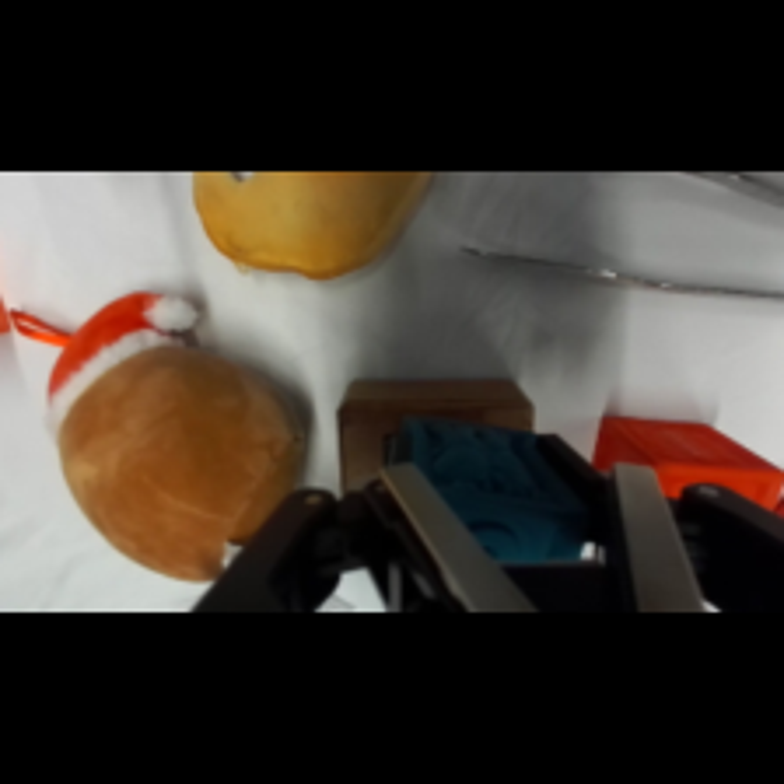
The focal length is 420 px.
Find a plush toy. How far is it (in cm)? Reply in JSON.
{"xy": [313, 225], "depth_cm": 17.7}
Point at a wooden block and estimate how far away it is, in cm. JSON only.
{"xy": [372, 411], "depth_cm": 19.3}
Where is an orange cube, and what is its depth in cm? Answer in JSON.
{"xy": [680, 456], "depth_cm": 18.9}
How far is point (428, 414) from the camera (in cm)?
19.5
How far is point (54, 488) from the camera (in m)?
0.254
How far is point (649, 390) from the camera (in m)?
0.223
